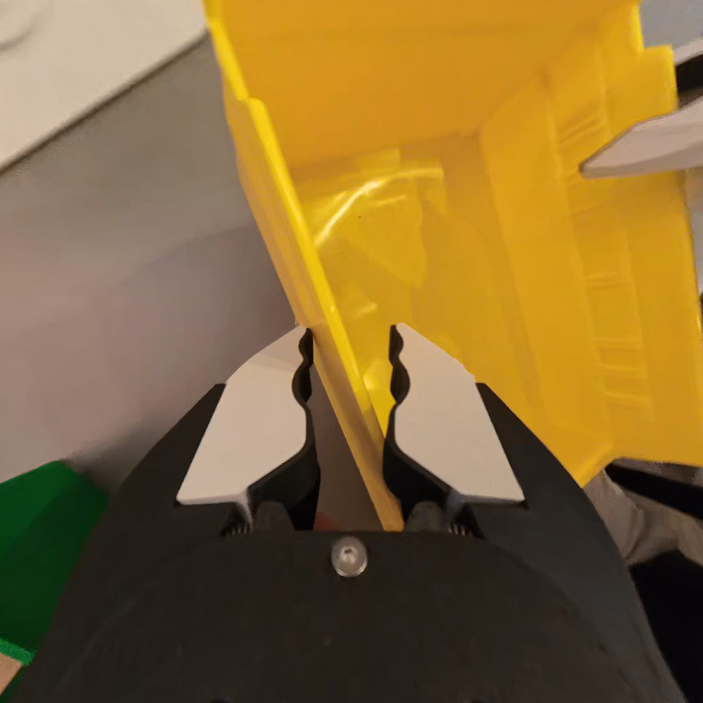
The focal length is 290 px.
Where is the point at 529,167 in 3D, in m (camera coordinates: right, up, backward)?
(0.122, 0.126, -0.202)

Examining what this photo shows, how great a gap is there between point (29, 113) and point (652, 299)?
0.380 metres

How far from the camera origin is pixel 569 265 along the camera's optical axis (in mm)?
206

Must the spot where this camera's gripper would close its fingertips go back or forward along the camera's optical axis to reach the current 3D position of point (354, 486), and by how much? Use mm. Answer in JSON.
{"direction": "forward", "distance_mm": 91}

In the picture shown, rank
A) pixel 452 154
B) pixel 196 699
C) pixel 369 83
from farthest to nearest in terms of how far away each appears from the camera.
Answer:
pixel 452 154
pixel 369 83
pixel 196 699

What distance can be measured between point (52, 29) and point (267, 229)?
0.623 ft

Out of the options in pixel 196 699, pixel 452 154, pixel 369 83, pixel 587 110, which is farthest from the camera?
pixel 452 154

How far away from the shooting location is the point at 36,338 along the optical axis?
17.7 centimetres

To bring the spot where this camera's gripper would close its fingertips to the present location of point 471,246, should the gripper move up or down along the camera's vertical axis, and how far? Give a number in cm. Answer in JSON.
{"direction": "up", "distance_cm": 7.1}

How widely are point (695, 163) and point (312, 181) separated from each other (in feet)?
0.590

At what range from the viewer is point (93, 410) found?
0.610 ft

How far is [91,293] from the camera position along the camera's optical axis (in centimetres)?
18.3

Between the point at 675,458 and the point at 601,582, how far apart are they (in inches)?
9.19

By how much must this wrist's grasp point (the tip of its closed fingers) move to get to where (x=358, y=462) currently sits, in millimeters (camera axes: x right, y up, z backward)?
(3, -71, -20)

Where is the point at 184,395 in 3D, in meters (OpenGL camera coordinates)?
(-0.113, -0.030, -0.199)

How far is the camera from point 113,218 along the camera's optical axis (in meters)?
0.184

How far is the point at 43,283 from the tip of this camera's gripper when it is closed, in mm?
190

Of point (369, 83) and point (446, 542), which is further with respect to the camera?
point (369, 83)

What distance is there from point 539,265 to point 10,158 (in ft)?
1.124

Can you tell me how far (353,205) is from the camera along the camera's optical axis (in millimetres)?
189

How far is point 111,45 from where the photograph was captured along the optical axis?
17.7cm

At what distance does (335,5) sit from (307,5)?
0.010m

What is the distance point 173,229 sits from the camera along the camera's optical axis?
194mm

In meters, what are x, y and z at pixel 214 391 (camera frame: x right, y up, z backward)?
(-0.042, -0.012, -0.089)

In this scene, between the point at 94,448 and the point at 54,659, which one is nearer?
the point at 54,659

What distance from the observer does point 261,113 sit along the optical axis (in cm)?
8.5
